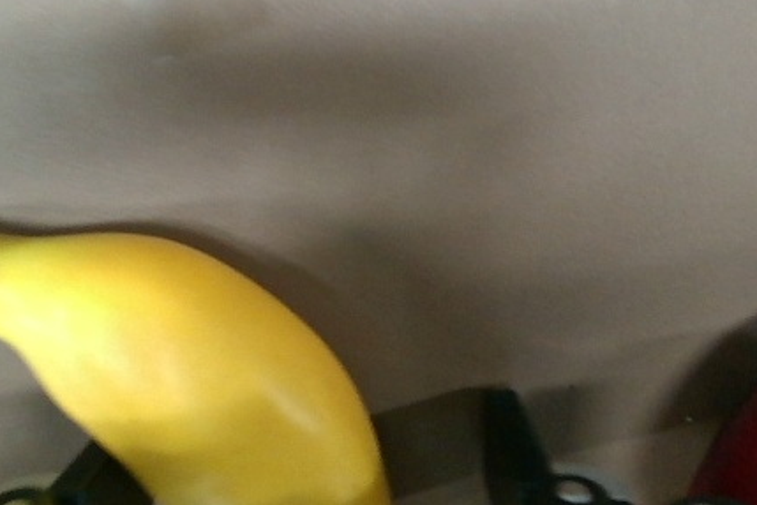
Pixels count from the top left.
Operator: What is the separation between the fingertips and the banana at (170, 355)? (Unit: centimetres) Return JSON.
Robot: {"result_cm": 6.2}
